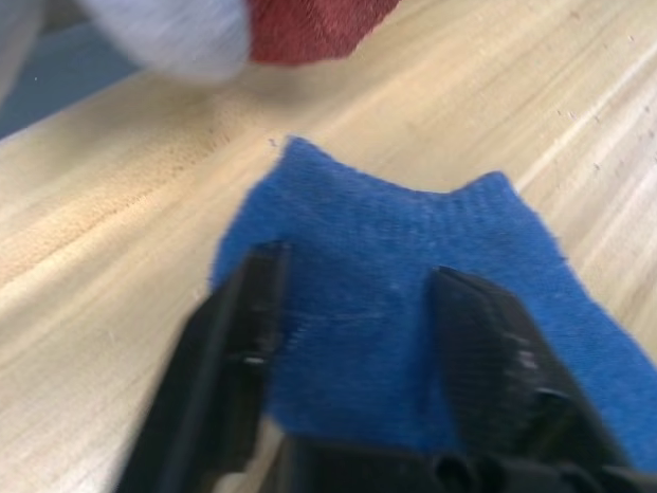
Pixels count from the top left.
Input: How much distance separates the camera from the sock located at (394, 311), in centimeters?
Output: about 10.1cm
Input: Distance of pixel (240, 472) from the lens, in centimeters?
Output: about 6.5cm
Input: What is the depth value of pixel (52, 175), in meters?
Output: about 0.132m
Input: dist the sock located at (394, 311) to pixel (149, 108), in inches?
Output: about 4.4in
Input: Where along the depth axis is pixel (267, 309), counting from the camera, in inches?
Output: about 2.9in
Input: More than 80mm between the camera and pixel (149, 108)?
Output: yes
